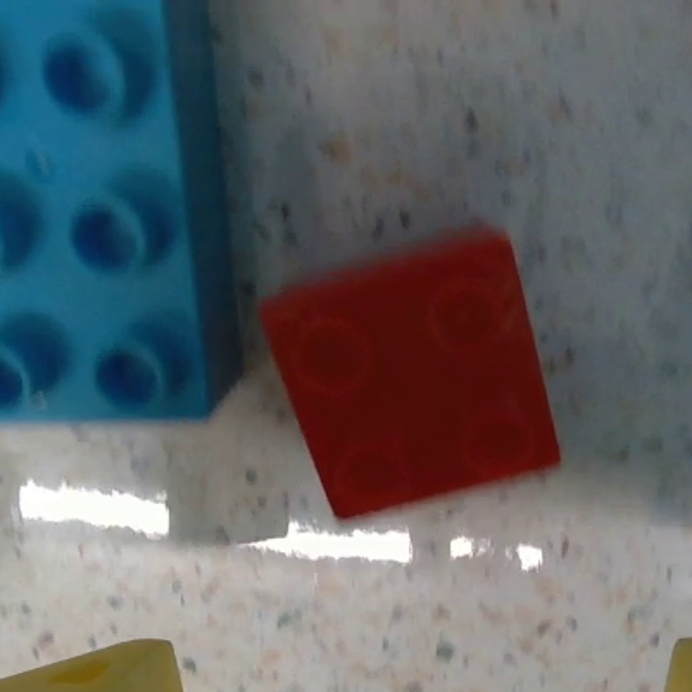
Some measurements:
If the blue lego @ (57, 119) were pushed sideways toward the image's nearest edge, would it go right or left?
Left
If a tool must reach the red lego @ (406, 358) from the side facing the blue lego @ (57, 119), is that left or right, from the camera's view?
Left
